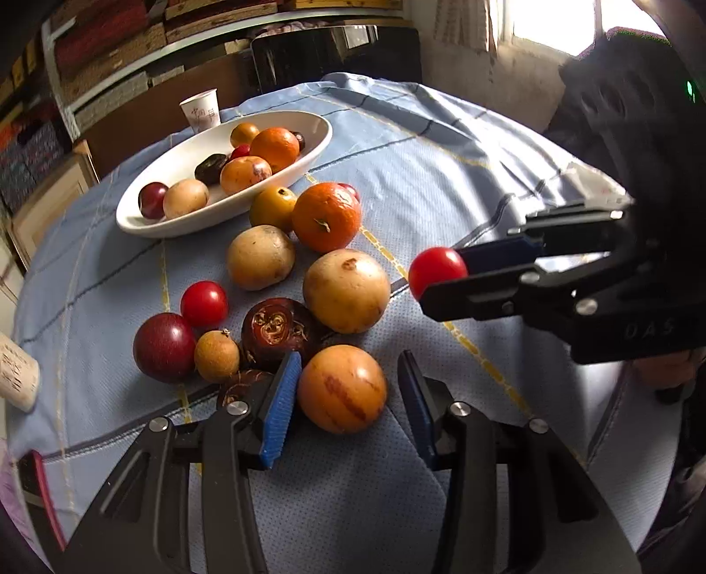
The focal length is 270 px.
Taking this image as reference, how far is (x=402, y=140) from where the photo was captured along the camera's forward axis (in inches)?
11.63

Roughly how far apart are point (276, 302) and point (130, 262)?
19.0 cm

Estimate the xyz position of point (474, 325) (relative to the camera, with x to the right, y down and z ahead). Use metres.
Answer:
(0.072, 0.020, 0.144)

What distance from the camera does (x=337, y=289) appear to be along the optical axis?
12.7 cm

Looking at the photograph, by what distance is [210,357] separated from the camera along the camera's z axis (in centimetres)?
12.2

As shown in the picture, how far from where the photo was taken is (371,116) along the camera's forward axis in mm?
355

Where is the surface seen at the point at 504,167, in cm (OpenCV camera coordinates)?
(17.2, -13.6, 24.1)

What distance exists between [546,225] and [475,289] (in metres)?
0.07

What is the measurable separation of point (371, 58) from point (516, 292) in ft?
5.28

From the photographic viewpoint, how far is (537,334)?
130 mm

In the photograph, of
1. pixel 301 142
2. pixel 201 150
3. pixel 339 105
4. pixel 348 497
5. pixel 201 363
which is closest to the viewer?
pixel 348 497

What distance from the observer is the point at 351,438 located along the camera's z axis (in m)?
0.11

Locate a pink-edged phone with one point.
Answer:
(42, 495)

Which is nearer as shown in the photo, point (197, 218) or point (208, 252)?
point (197, 218)

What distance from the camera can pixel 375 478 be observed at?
99mm

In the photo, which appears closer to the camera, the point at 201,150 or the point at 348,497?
the point at 348,497

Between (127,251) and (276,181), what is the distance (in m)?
0.19

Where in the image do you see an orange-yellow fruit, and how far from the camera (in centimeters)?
[342,389], 9.7 centimeters

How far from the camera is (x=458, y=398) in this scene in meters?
0.12
